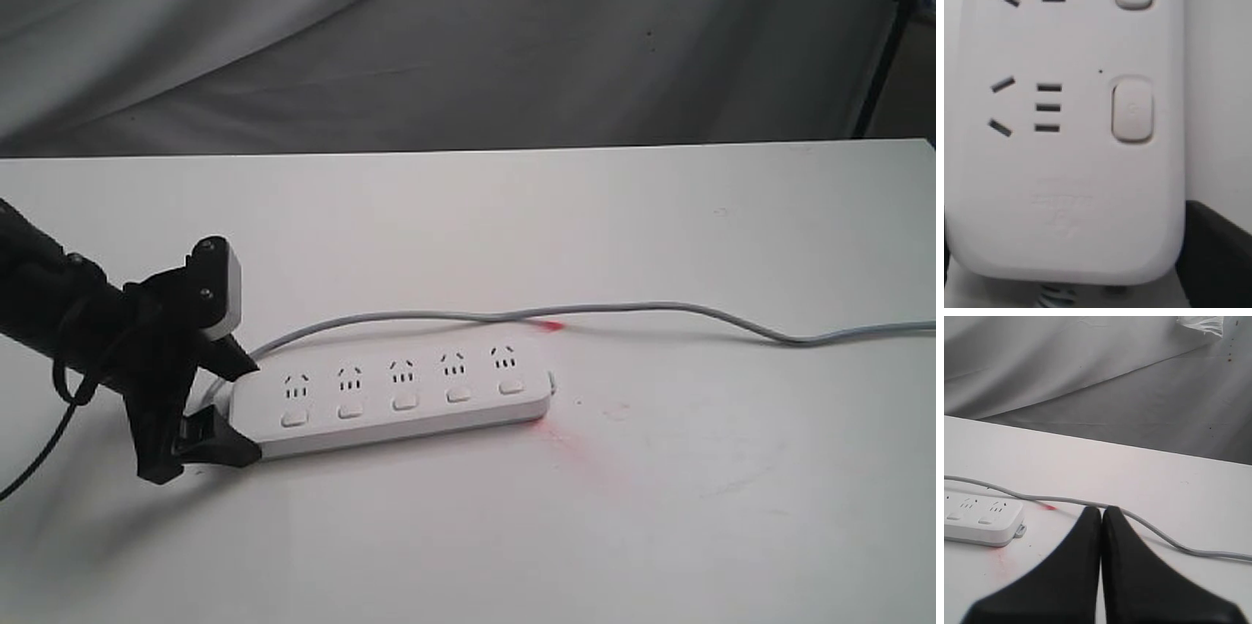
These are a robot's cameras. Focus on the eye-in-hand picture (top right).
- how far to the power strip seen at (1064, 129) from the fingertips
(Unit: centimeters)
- 3.7cm.
